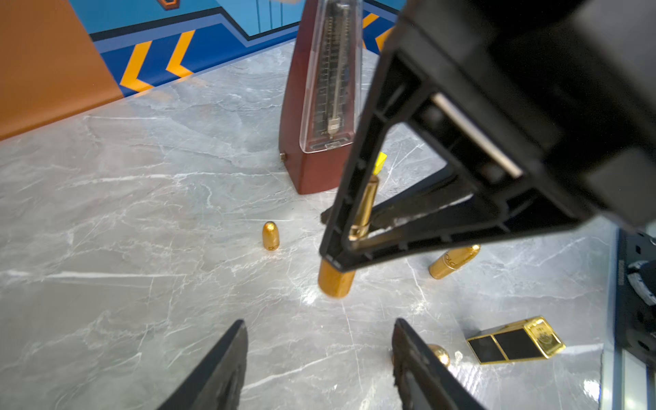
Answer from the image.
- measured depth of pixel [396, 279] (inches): 11
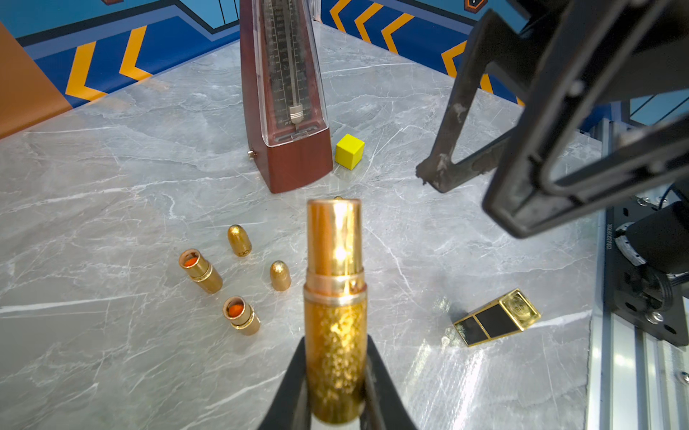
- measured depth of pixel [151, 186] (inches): 12
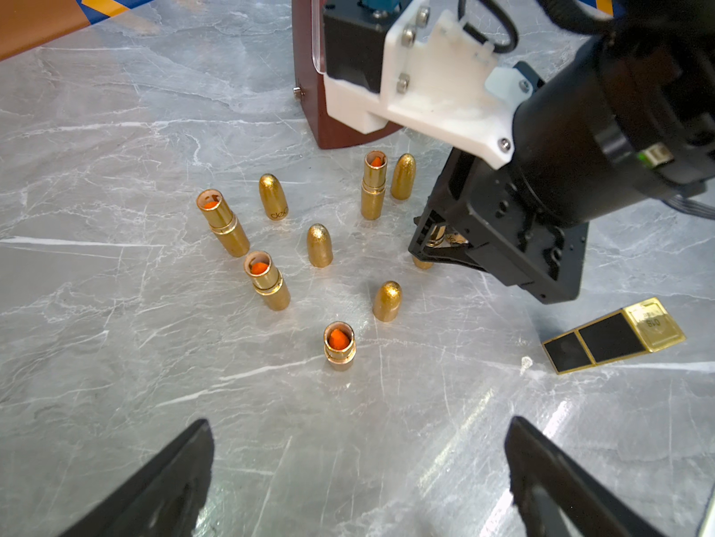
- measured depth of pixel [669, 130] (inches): 3
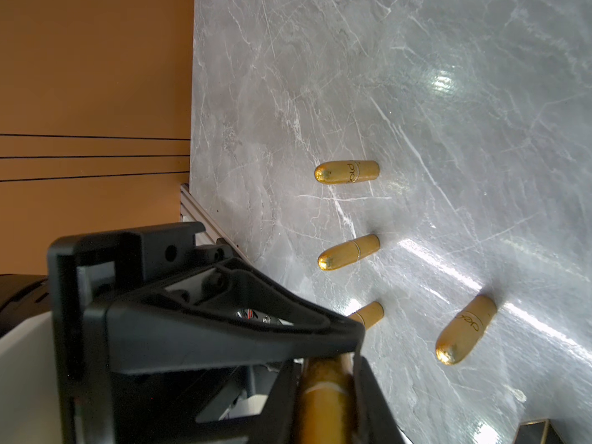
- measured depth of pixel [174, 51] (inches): 22
